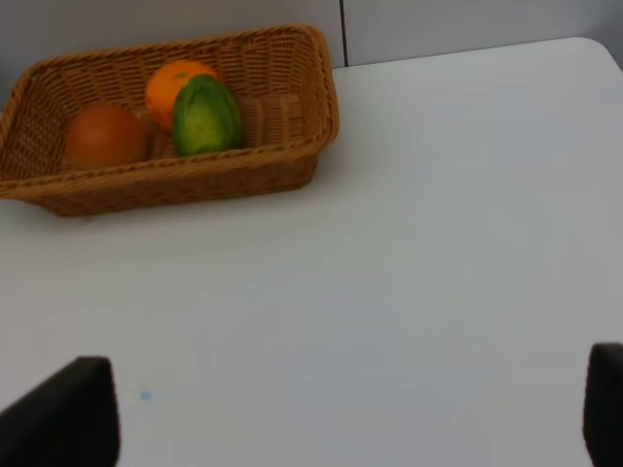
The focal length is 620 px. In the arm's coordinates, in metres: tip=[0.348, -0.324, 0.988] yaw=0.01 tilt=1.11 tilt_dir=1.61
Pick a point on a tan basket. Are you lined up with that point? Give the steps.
Tan basket: at (309, 148)
Spot straight below the gripper: below the image
Offset right in the image ≈ -0.032 m
Offset up in the image ≈ 0.316 m
Image right, in the arm's axes = (cos(yaw), sin(yaw)) = (cos(0.01), sin(0.01)) = (1.000, 0.010)
Image up, in the arm's axes = (-sin(yaw), cos(yaw)) = (-0.010, 1.000)
Move = offset right · image right + offset up · image up = -0.032 · (1.000, 0.010) + 0.316 · (-0.010, 1.000) = (-0.035, 0.316) m
Goal = tip + move = (0.348, -0.324) + (-0.035, 0.316) = (0.313, -0.008) m
Length of the move = √((-0.035)² + 0.316²) = 0.318 m
Lined up (within 0.02 m)? 0.318 ≥ 0.02, so no
